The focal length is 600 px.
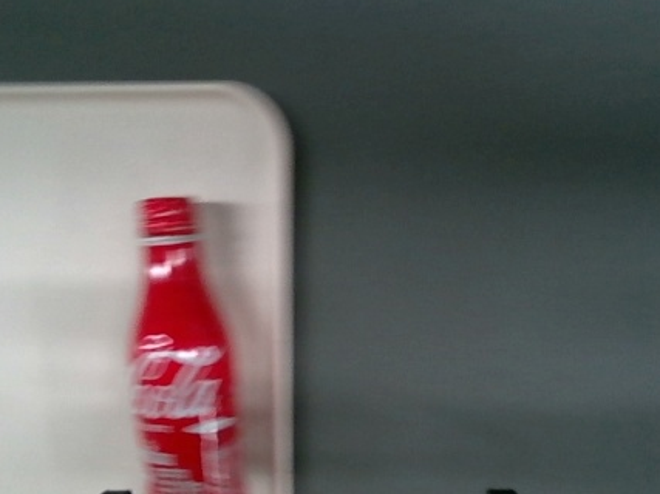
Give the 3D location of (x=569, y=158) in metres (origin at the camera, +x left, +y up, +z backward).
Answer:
(-0.124, 0.046, -0.309)

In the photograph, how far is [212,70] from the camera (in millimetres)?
323

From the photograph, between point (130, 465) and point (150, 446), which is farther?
point (130, 465)

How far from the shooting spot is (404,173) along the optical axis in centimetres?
31.7

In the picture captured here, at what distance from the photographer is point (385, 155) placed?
0.32 metres

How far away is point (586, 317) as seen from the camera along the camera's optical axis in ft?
1.02

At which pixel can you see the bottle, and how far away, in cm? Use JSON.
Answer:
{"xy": [184, 388], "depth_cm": 28.1}

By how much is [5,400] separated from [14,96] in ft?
0.56

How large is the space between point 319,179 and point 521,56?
0.12 metres

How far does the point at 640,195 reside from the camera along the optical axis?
1.005 ft

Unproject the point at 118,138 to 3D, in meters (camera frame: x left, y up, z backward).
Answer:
(0.114, 0.058, -0.329)

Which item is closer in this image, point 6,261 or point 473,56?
point 473,56

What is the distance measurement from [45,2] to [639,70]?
311 mm

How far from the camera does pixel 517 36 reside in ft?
1.01

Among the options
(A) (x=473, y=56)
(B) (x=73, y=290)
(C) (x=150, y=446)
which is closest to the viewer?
(C) (x=150, y=446)

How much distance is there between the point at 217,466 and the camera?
286 mm

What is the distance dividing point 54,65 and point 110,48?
3.2 cm

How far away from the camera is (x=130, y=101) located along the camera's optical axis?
0.33m
